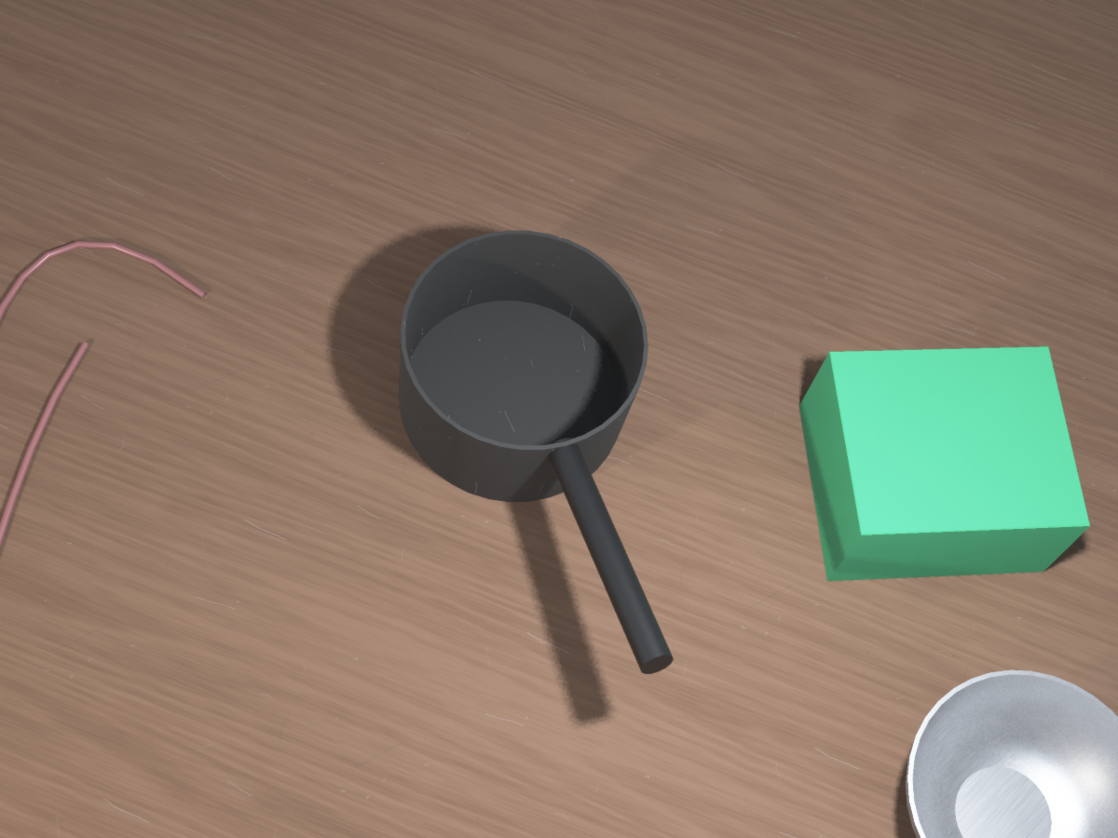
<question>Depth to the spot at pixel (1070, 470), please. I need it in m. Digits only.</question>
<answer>1.24</answer>
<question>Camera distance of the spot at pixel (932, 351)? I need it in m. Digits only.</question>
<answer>1.26</answer>
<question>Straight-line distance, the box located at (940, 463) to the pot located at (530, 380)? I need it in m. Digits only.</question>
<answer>0.30</answer>
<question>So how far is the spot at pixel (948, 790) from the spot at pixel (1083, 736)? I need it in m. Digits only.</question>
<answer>0.10</answer>
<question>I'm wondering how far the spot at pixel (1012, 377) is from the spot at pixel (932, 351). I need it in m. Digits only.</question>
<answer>0.06</answer>
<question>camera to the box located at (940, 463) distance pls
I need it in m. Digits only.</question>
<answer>1.23</answer>
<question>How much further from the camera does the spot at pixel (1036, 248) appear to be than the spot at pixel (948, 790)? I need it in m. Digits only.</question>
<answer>0.21</answer>
